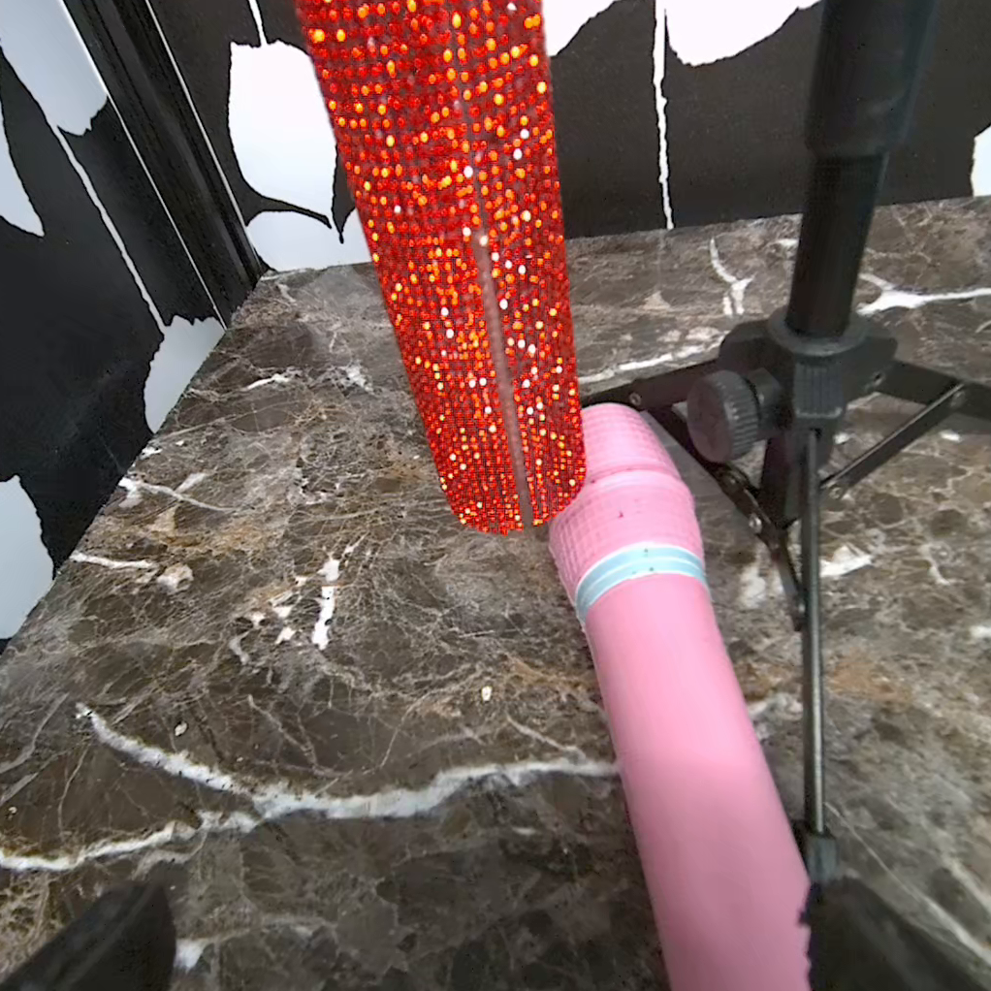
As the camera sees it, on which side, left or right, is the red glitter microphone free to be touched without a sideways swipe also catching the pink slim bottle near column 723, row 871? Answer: left
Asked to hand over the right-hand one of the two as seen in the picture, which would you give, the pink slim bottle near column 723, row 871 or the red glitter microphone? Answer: the pink slim bottle
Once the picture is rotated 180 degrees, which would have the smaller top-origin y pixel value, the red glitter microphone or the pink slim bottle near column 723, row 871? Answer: the pink slim bottle
